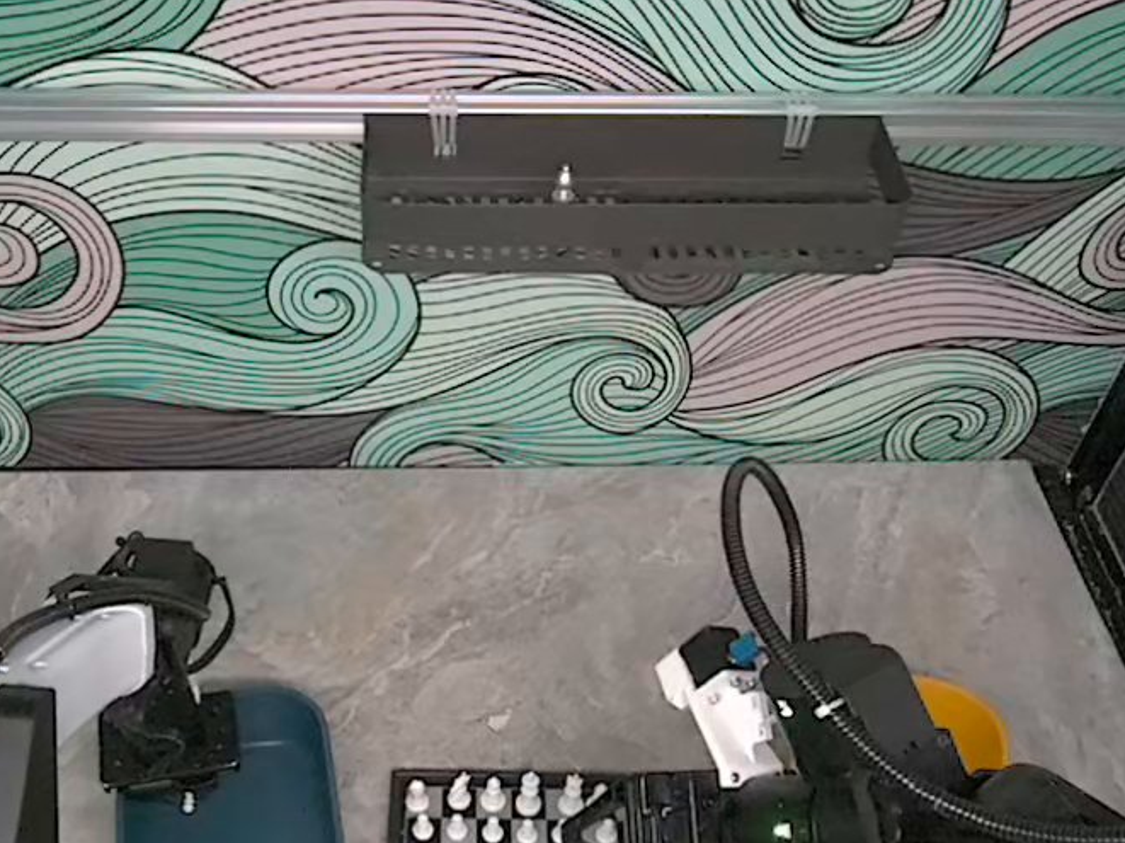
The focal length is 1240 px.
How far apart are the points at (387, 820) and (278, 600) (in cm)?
26.7
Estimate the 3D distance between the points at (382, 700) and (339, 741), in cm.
5.5
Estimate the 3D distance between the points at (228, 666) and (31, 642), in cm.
44.5
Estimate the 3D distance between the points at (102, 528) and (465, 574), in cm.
36.0
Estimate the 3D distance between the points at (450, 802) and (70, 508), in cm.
51.3
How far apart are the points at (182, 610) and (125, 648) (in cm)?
6.6
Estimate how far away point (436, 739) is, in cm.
104.8
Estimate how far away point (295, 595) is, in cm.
115.9
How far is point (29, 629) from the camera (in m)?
0.657
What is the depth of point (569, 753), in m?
1.039
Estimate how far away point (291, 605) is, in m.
1.151
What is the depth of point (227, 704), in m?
0.941
